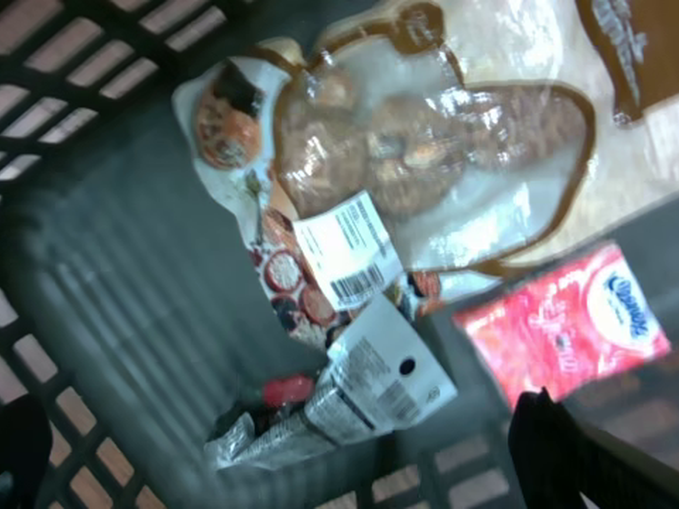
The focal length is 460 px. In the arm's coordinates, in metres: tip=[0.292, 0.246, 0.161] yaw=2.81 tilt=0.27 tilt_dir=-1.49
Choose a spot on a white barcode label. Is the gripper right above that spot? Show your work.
White barcode label: pixel (343, 238)
Where the gripper would land: (309, 273)
Offset right in the picture ≈ 0.015 m
Offset up in the picture ≈ 0.018 m
Picture right, in the arm's axes = (cos(yaw), sin(yaw)) = (cos(2.81), sin(2.81)) = (-0.946, 0.326)
Picture up, in the arm's axes = (-sin(yaw), cos(yaw)) = (-0.326, -0.946)
Move = offset right × picture right + offset up × picture up = 0.015 × (-0.946, 0.326) + 0.018 × (-0.326, -0.946) = (-0.020, -0.012) m
Target = tip + move = (0.292, 0.246) + (-0.020, -0.012) = (0.272, 0.234) m
Distance to move = √((-0.020)² + (-0.012)²) = 0.023 m
Lined up (within 0.02 m)? 0.023 ≥ 0.02, so no
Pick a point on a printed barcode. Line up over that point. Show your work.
Printed barcode: pixel (396, 403)
Where the gripper would land: (309, 273)
Offset right in the picture ≈ 0.046 m
Offset up in the picture ≈ -0.069 m
Picture right, in the arm's axes = (cos(yaw), sin(yaw)) = (cos(2.81), sin(2.81)) = (-0.946, 0.326)
Picture up, in the arm's axes = (-sin(yaw), cos(yaw)) = (-0.326, -0.946)
Move = offset right × picture right + offset up × picture up = 0.046 × (-0.946, 0.326) + (-0.069) × (-0.326, -0.946) = (-0.021, 0.080) m
Target = tip + move = (0.292, 0.246) + (-0.021, 0.080) = (0.271, 0.326) m
Distance to move = √((-0.021)² + 0.080²) = 0.083 m
Lined up to begin with (within 0.02 m)? 0.083 ≥ 0.02, so no
